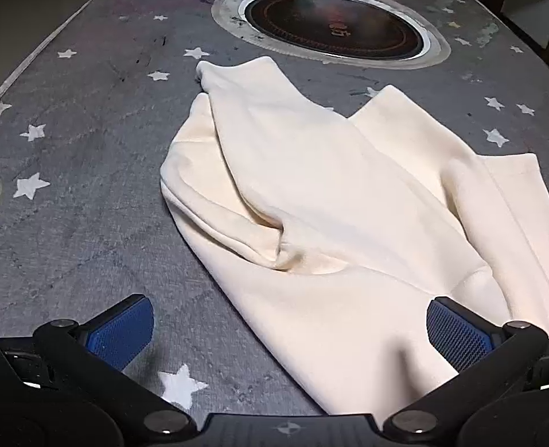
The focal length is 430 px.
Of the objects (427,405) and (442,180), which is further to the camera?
(442,180)

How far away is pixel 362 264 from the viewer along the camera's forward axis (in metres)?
0.208

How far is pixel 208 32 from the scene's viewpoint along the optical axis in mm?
438

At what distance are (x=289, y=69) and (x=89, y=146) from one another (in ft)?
0.669

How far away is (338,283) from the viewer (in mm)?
195

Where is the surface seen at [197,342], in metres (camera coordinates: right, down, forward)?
(-0.037, 0.057, 0.197)

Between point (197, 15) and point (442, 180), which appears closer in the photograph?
point (442, 180)

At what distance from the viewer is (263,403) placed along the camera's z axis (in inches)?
7.08

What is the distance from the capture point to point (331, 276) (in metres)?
0.200

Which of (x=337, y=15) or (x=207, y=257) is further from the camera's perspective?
(x=337, y=15)

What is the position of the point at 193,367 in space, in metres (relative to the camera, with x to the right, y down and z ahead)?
(-0.038, 0.067, 0.188)

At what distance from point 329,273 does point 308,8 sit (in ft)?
1.523

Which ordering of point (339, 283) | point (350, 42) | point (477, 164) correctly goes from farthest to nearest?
1. point (350, 42)
2. point (477, 164)
3. point (339, 283)

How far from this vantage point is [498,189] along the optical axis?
0.873 ft

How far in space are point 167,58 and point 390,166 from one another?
0.822 ft

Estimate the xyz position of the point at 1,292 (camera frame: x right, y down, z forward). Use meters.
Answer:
(-0.150, 0.040, 0.198)

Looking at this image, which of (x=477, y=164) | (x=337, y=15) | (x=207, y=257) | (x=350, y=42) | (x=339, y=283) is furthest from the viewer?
(x=337, y=15)

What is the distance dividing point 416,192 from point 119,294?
183mm

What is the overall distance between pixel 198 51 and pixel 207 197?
0.224m

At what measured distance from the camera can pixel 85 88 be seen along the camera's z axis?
34.0cm

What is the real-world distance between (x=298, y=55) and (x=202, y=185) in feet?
0.760

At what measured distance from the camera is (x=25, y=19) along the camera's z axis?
202.3 centimetres

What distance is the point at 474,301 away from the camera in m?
0.195
